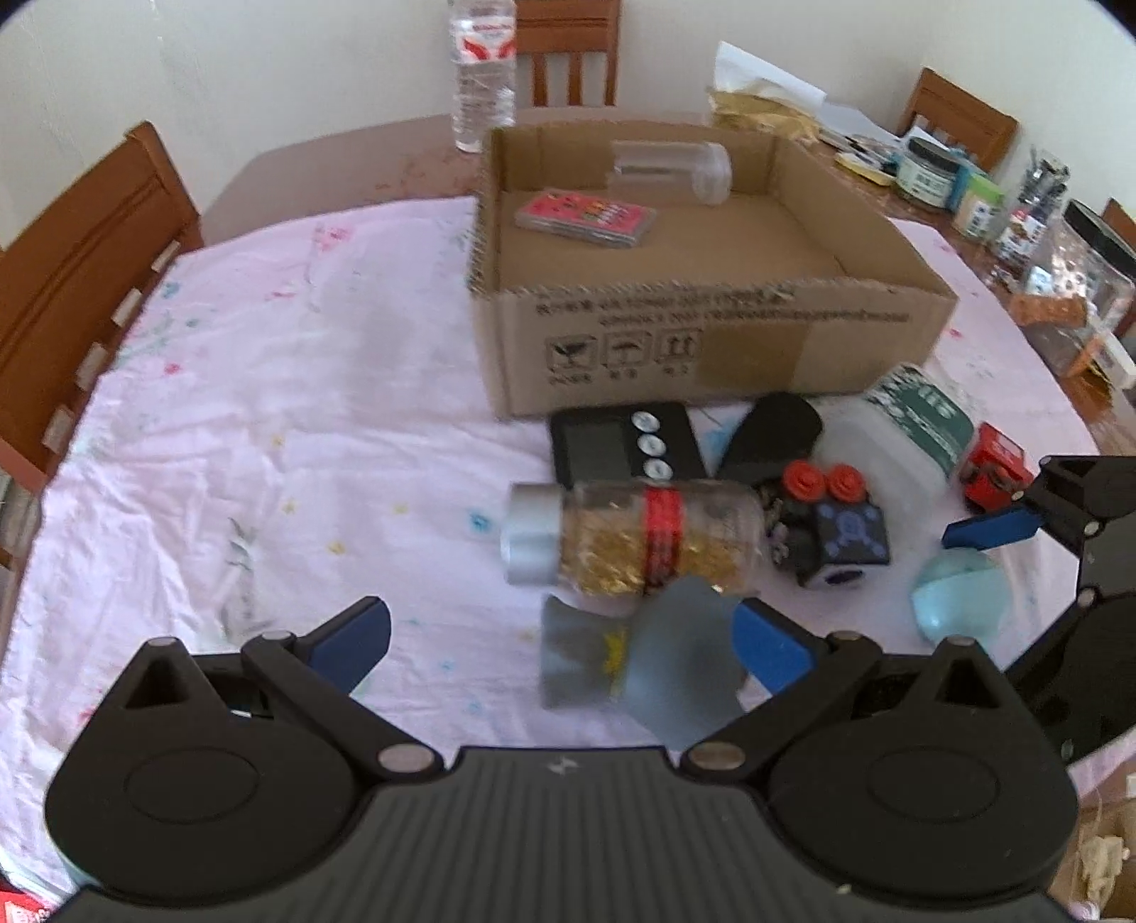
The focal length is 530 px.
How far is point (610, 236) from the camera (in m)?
0.321
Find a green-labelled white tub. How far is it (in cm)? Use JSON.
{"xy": [916, 427], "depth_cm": 20.7}
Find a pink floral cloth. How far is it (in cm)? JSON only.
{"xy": [285, 427], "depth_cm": 25.0}
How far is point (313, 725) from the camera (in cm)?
6.7
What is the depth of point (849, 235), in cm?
30.1
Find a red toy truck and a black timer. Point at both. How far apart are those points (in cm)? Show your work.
Red toy truck: pixel (995, 469), depth ≈ 21.1 cm
Black timer: pixel (625, 448), depth ≈ 24.0 cm
Difference in the image plane ≈ 20.1 cm
Depth difference = 24.0 - 21.1 = 2.9 cm
Straight-line distance = sqrt(difference in the image plane^2 + depth difference^2) = sqrt(20.1^2 + 2.9^2) = 20.3 cm
